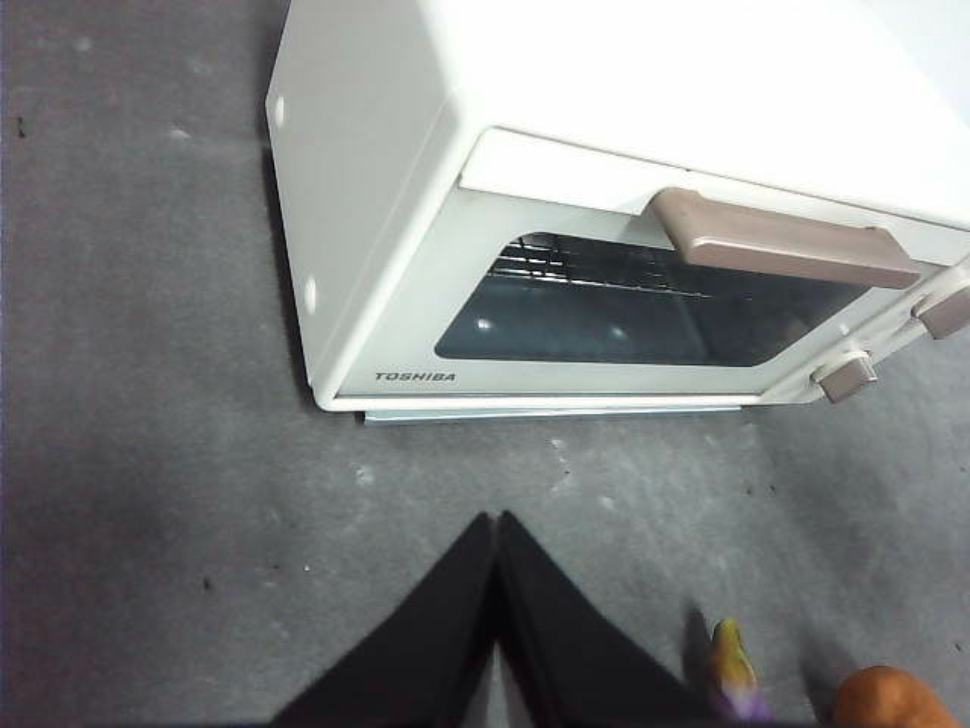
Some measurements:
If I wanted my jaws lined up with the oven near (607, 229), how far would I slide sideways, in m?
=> right: 0.040m
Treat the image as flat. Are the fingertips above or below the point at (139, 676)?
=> above
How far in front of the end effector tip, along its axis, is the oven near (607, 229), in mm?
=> roughly 152mm
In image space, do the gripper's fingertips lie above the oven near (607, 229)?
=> no
